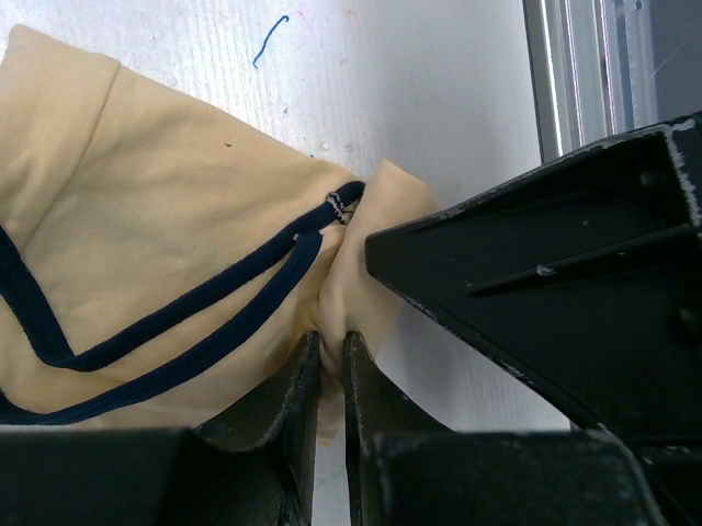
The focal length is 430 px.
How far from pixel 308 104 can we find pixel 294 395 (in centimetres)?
11.2

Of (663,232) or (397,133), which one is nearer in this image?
(663,232)

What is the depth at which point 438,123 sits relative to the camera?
0.189 metres

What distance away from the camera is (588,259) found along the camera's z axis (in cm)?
10.4

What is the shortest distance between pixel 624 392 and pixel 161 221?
136mm

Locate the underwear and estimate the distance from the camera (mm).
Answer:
(166,252), 136 mm

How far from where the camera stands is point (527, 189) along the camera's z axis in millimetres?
119

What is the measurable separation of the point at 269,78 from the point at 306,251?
6.4 cm

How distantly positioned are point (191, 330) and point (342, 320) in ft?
0.167

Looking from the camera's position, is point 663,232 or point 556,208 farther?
point 556,208

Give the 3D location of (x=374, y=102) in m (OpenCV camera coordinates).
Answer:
(0.007, -0.067, 0.173)

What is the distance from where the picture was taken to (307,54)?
0.159 m

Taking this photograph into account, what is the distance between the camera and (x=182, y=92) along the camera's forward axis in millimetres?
139

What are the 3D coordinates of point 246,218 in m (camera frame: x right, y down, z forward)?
(-0.039, -0.017, 0.148)

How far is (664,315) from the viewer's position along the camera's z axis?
0.318 feet

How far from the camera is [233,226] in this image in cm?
14.6

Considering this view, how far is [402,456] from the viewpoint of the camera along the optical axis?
0.119 ft

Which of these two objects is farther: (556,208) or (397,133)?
(397,133)
